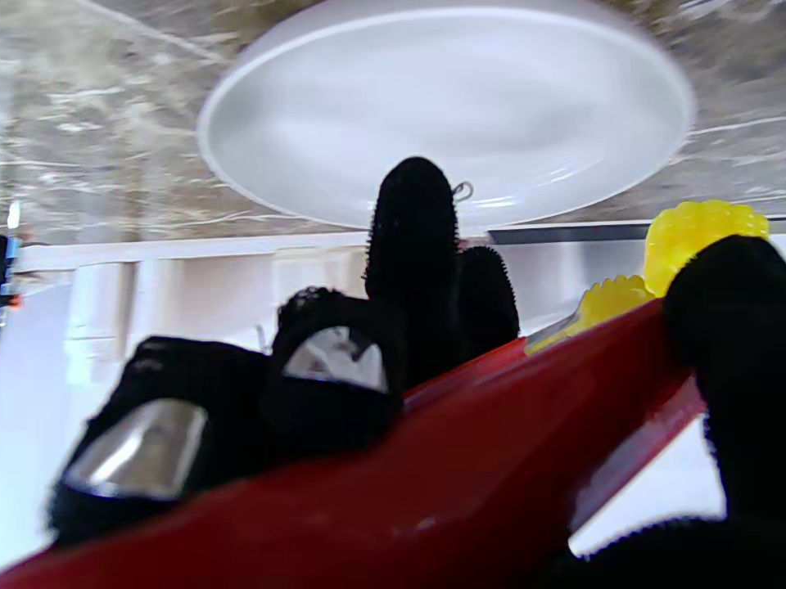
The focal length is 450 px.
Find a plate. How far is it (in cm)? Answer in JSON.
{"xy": [523, 91], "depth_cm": 22.8}
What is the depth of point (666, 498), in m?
0.544
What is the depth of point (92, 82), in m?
0.232
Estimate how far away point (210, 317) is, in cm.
64.2
